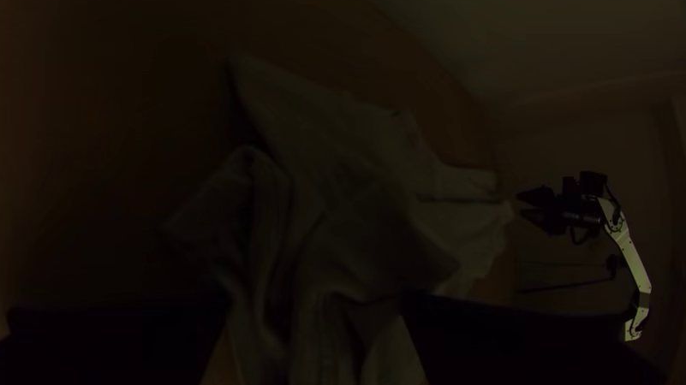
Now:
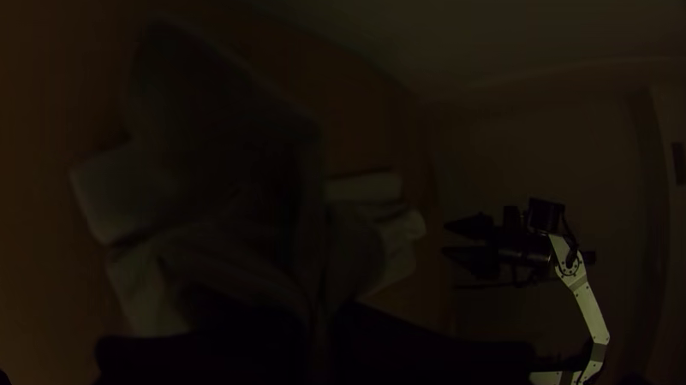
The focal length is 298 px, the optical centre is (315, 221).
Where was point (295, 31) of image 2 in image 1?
[424, 45]
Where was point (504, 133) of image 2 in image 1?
[547, 146]
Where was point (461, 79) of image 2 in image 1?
[520, 95]
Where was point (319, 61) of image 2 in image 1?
[439, 72]
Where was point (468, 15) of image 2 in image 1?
[536, 43]
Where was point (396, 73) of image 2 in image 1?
[474, 87]
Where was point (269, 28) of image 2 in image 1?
[414, 41]
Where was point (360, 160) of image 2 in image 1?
[471, 156]
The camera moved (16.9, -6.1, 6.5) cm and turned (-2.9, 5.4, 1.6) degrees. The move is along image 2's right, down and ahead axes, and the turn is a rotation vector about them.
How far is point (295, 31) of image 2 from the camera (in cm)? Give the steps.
Same point in image 1: (424, 45)
Lens distortion: too large to triangulate
Depth ≈ 36.1 cm
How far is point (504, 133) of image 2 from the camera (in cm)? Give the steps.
Same point in image 1: (547, 146)
Lens distortion: too large to triangulate
Depth ≈ 115.9 cm
